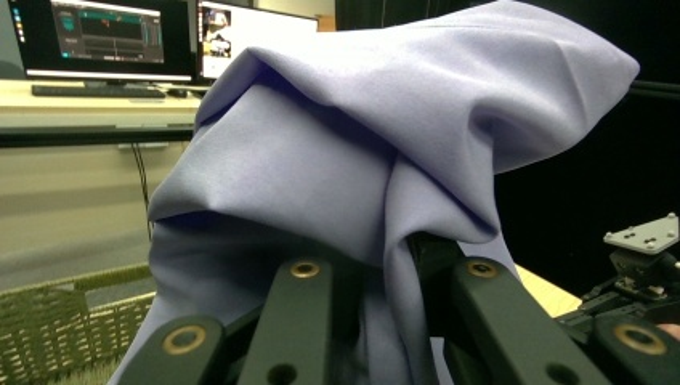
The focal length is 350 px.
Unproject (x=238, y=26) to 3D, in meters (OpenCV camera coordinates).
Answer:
(-0.505, -0.823, 1.713)

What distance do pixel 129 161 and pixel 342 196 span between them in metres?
1.447

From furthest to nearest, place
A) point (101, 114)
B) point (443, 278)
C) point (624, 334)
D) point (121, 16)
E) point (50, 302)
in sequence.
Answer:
point (121, 16)
point (101, 114)
point (50, 302)
point (443, 278)
point (624, 334)

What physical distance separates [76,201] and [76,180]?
0.261 feet

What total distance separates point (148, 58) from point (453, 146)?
181.8 centimetres

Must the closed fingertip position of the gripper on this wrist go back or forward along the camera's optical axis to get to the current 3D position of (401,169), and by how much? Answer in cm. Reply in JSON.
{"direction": "back", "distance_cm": 3.3}

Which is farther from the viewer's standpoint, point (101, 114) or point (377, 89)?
point (101, 114)

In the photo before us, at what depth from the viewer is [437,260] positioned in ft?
0.253

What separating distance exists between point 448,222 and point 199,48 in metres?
1.856

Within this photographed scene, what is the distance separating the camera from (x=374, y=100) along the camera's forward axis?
77 mm

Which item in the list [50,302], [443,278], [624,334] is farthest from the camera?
[50,302]

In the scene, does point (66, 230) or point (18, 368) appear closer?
point (18, 368)

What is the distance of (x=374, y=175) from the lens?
0.084 m

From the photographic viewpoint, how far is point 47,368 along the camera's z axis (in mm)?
361

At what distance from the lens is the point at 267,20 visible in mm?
1787

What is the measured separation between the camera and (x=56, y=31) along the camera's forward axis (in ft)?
4.409

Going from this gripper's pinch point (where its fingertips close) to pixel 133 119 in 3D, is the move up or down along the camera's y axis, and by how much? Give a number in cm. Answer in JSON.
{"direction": "up", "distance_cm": 25.0}

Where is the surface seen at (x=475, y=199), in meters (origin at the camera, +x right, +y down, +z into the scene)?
(0.030, 0.002, 0.077)

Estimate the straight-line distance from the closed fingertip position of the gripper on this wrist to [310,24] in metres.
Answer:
2.072

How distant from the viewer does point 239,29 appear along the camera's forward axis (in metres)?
1.726

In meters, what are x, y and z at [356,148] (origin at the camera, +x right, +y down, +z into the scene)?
(0.004, -0.011, 0.084)

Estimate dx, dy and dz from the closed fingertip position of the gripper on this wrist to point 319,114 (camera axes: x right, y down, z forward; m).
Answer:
(-0.014, -0.026, -0.029)

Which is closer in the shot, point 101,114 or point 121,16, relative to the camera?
point 101,114

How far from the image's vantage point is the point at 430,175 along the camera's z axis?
0.080 metres

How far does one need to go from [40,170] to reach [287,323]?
4.819 feet

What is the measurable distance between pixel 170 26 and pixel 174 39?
0.053m

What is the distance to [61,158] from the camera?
1.166 meters
